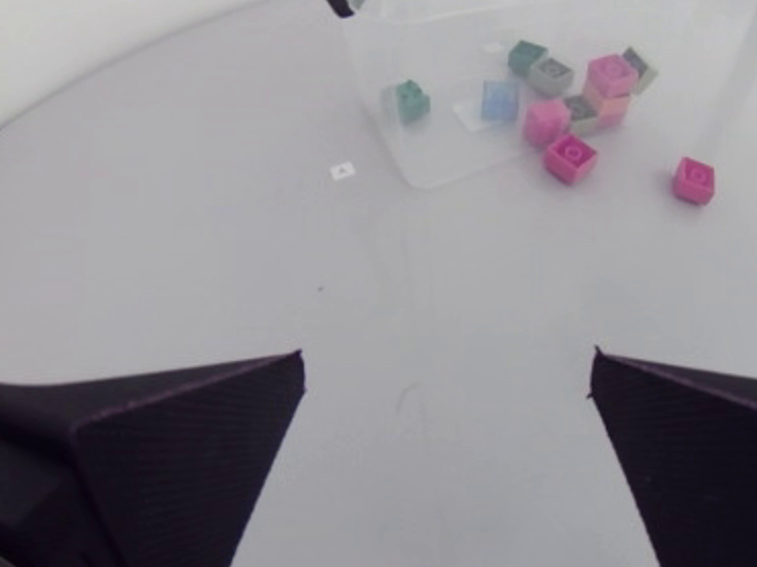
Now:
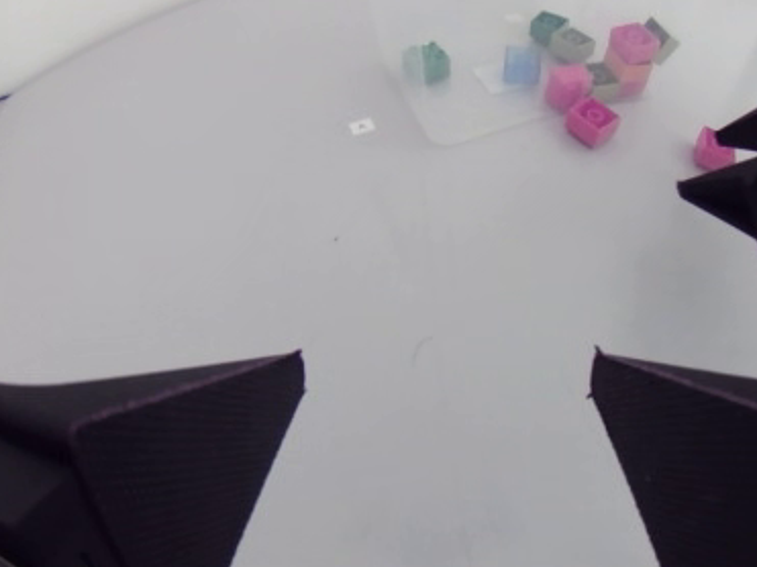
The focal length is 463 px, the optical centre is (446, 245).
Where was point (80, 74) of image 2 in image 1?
[62, 110]
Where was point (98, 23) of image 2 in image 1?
[79, 57]
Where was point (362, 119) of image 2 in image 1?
[342, 163]
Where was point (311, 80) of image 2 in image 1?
[290, 120]
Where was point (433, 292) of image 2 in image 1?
[416, 339]
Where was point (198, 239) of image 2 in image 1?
[186, 288]
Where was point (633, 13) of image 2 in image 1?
[611, 43]
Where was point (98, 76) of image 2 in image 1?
[81, 113]
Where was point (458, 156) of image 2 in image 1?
[437, 198]
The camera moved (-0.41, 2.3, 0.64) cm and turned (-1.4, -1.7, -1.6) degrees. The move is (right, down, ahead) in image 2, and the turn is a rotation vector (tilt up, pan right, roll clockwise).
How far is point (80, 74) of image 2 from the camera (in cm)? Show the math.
Same point in image 1: (62, 110)
Lens distortion: too large to triangulate
Depth: about 42.9 cm
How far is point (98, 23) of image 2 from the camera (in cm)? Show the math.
Same point in image 1: (79, 57)
Lens distortion: too large to triangulate
Depth: about 44.9 cm
